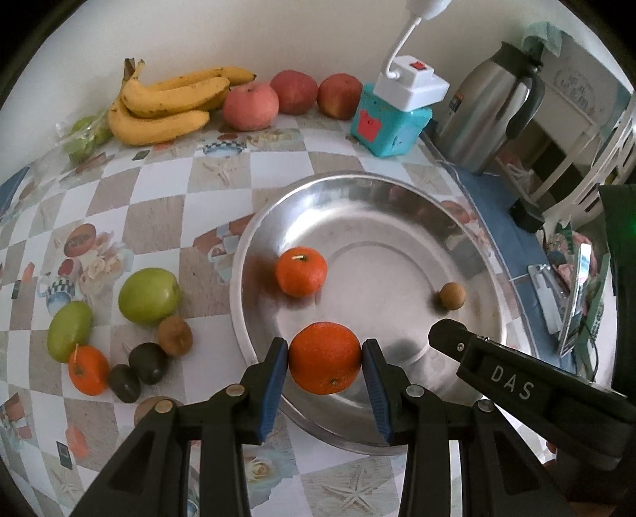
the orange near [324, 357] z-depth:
0.107 m
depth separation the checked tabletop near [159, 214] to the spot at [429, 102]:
0.035 m
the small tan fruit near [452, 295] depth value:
0.190 m
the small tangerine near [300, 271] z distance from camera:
0.160 m
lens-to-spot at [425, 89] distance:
0.189 m
